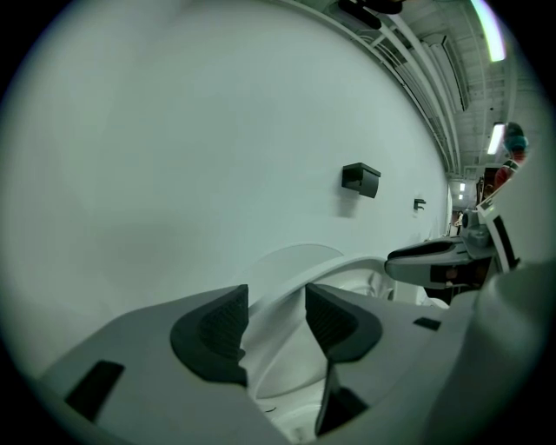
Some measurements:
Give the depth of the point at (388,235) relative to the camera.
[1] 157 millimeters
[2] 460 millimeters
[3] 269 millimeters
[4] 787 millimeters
4

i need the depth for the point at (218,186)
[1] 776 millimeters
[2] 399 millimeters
2

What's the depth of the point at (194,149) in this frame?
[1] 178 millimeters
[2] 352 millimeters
2

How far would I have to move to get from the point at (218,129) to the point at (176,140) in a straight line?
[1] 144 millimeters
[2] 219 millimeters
1

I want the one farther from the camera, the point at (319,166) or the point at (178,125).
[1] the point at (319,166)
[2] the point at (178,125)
1

